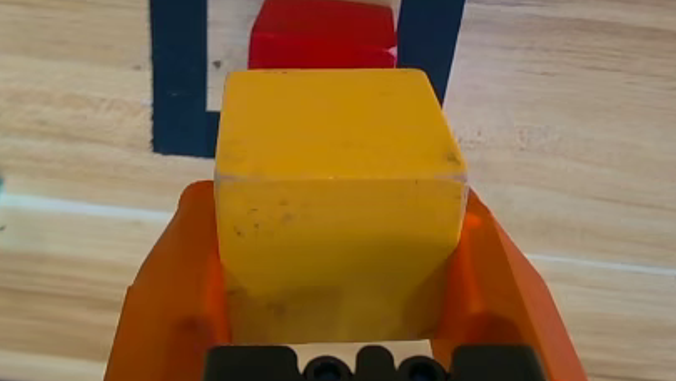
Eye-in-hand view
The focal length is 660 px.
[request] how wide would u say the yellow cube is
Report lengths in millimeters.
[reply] 43 millimeters
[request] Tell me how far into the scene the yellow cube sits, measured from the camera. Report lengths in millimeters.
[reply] 108 millimeters
